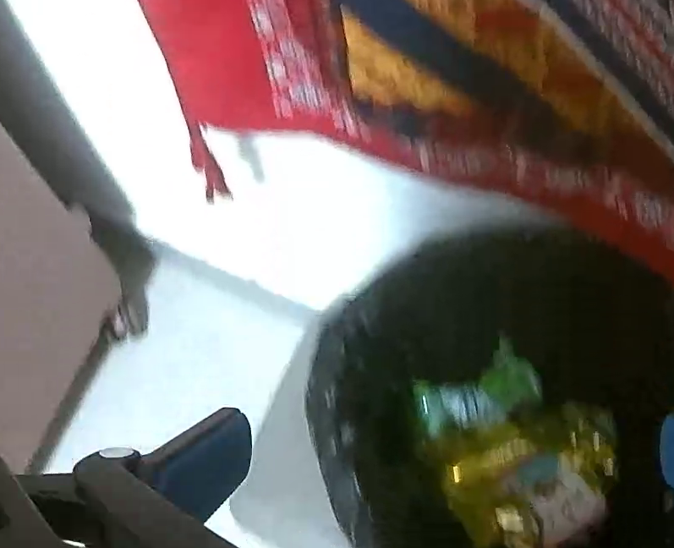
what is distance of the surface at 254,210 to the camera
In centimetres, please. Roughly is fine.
63 centimetres
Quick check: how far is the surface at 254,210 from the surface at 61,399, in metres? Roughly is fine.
0.39 metres
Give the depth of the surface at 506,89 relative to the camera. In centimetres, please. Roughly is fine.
28 centimetres
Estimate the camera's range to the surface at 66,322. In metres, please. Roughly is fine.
0.73 metres
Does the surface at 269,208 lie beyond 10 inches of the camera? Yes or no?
yes
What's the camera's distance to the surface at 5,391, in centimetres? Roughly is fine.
66 centimetres
